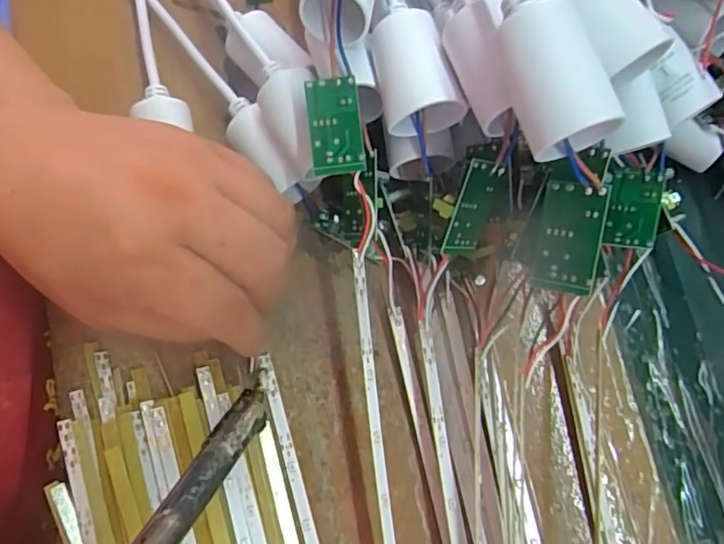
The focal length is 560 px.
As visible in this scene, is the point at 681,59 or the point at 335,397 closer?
the point at 681,59

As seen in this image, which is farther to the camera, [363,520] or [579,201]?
[363,520]

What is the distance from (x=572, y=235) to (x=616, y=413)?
0.351 feet

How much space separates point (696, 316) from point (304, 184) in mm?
198

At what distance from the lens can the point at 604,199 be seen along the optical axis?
0.628 ft

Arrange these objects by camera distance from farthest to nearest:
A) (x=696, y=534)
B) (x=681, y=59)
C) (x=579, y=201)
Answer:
(x=696, y=534) > (x=681, y=59) > (x=579, y=201)

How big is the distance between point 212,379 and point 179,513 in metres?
0.069

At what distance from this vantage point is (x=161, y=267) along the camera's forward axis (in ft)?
0.631

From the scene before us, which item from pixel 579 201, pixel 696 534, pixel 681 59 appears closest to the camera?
pixel 579 201

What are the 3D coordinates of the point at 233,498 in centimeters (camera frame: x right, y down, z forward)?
(-5.5, 9.8, 24.4)

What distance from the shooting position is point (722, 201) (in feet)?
0.896

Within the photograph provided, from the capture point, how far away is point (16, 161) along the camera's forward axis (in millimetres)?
202

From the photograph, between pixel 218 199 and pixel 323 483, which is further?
pixel 323 483

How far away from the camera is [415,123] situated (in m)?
0.229

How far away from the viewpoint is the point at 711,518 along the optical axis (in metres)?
0.252

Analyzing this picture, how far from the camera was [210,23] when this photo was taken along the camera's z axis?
0.973ft

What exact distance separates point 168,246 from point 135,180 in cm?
2.6

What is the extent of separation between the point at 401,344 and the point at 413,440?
0.044m

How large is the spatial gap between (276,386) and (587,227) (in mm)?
152

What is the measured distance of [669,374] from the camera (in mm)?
265

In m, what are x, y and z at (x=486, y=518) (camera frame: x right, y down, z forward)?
(0.055, 0.109, 0.250)

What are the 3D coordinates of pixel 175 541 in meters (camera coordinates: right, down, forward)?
(-0.066, 0.095, 0.199)

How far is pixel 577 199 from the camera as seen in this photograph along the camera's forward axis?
196mm
